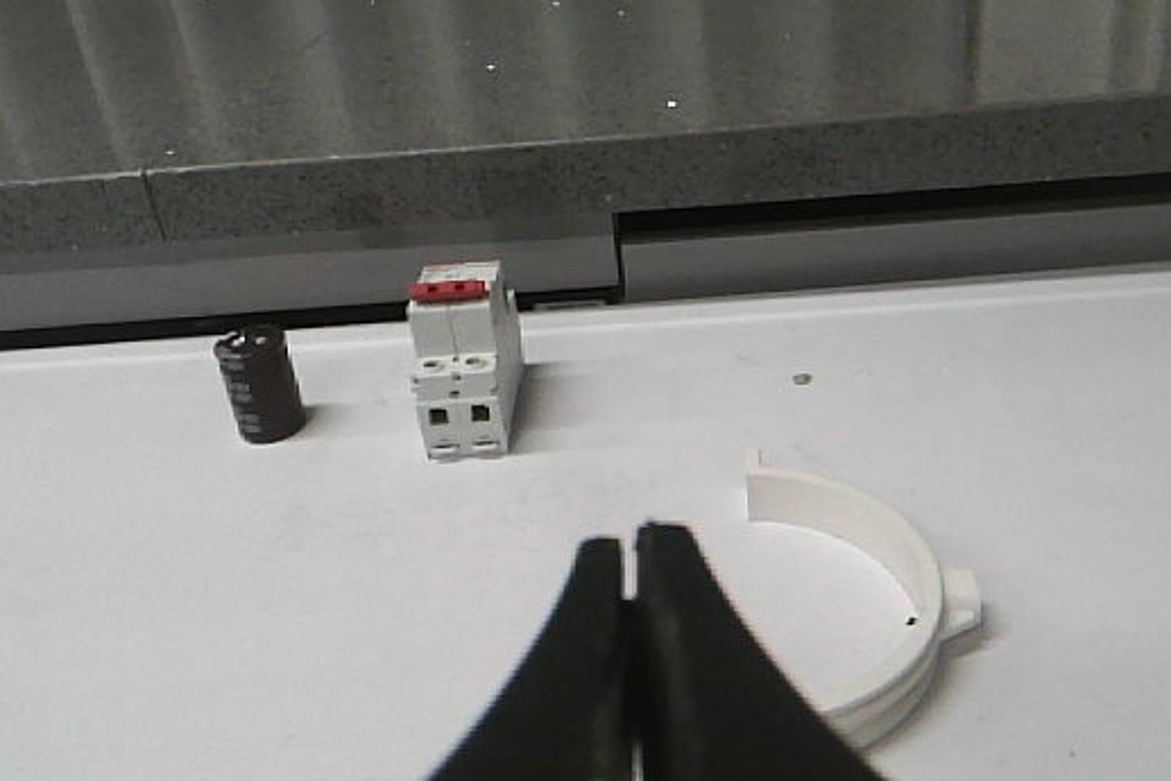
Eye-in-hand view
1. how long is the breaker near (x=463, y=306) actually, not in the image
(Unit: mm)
approximately 82 millimeters
